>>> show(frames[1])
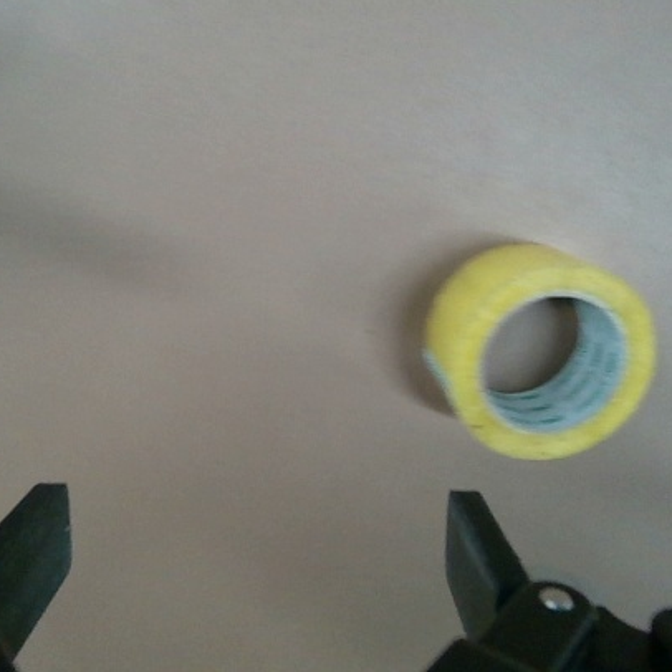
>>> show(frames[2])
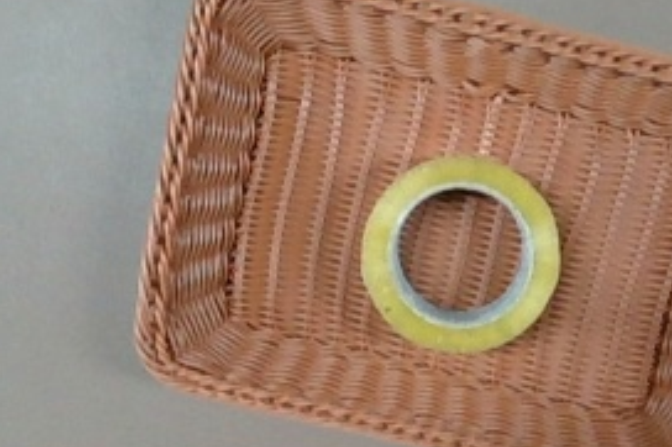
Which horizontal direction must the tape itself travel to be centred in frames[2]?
left
